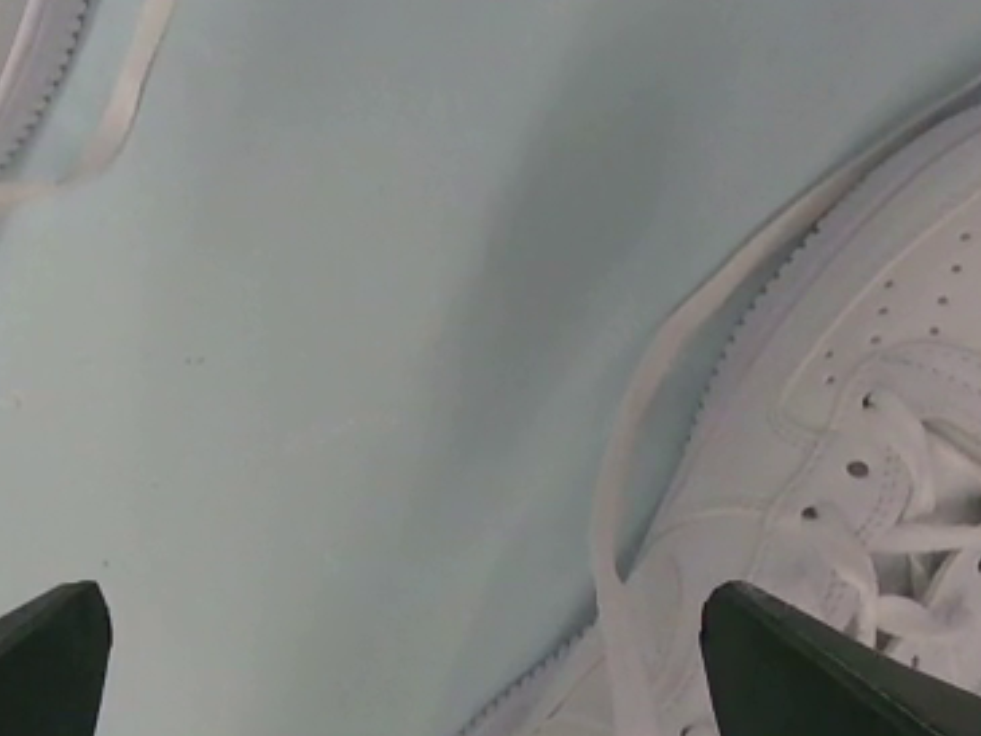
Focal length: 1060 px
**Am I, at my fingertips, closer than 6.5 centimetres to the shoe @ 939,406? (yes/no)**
no

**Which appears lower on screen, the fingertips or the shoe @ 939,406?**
the fingertips

